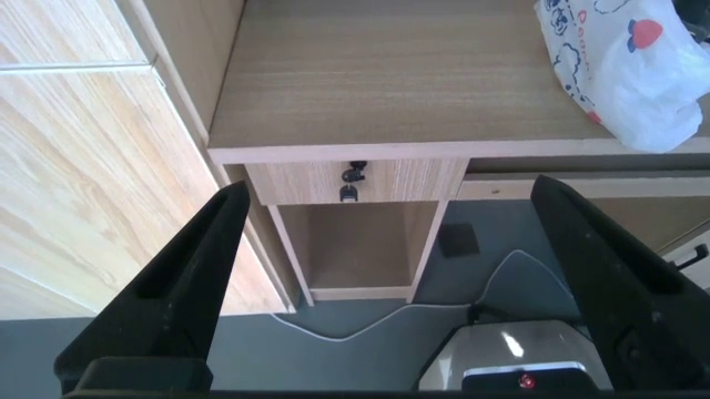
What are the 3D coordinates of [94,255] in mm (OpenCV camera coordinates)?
(-461, 88, 654)

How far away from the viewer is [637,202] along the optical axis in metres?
0.83

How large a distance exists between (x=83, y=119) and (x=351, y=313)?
31.96 inches

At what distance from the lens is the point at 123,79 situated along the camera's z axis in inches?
13.75

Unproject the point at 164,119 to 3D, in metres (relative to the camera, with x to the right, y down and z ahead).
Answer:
(-0.201, -0.093, 0.392)

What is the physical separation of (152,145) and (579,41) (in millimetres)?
519

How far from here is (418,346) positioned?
0.99 metres

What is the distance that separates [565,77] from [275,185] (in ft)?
1.34

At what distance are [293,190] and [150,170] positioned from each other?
184 millimetres

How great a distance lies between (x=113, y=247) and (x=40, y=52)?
0.39 m

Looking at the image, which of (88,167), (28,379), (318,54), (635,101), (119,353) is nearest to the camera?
(119,353)

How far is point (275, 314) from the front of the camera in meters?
1.04

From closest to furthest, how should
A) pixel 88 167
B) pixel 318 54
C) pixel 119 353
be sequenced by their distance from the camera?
pixel 119 353 < pixel 88 167 < pixel 318 54

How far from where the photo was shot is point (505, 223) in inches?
46.74

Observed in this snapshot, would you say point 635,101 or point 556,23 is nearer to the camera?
point 635,101

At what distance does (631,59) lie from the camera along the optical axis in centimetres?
36.6

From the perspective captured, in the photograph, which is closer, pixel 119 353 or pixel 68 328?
pixel 119 353

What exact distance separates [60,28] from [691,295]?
43.0 centimetres

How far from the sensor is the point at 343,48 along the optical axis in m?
0.53

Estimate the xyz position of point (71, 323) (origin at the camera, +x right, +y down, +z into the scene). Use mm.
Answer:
(-804, 334, 1048)

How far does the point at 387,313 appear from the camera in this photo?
3.408ft

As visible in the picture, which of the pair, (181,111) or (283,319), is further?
(283,319)

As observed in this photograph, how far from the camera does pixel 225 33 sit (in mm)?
507
